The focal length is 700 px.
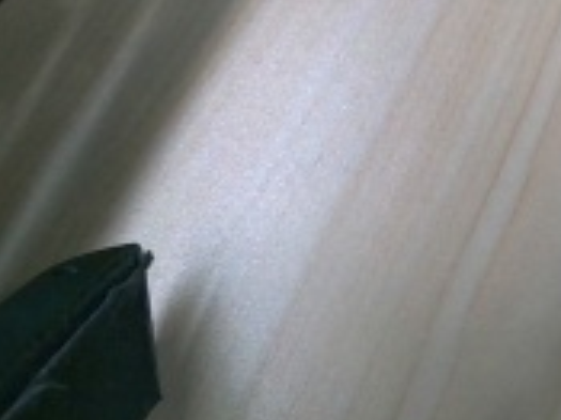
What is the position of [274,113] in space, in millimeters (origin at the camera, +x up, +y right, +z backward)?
(16, -1, -119)

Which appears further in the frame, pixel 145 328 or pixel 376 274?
pixel 376 274

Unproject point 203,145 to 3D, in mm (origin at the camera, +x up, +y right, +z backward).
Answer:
(10, -12, -119)

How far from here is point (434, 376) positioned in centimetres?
10.6

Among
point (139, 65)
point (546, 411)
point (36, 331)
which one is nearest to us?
point (36, 331)

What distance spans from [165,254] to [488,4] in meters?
0.071

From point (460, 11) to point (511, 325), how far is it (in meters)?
0.056

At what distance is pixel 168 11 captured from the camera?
12.6cm

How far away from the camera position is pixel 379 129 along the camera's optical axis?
0.117 m

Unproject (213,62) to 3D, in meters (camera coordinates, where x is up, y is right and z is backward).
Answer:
(0.025, -0.011, -0.123)

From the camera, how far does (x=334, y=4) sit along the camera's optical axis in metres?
0.124

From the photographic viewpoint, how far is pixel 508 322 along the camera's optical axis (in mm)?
107

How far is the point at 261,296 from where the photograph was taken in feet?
0.366

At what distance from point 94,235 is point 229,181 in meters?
0.023

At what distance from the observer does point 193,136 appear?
0.119 m

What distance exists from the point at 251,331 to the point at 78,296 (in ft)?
0.124

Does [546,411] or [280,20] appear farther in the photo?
[280,20]

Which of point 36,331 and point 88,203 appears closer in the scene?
point 36,331

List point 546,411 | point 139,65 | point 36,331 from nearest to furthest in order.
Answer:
point 36,331 < point 546,411 < point 139,65

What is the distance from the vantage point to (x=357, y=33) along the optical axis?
12.2 cm

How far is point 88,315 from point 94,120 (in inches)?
2.08

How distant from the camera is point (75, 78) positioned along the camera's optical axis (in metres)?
0.124

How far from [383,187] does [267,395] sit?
0.124 feet
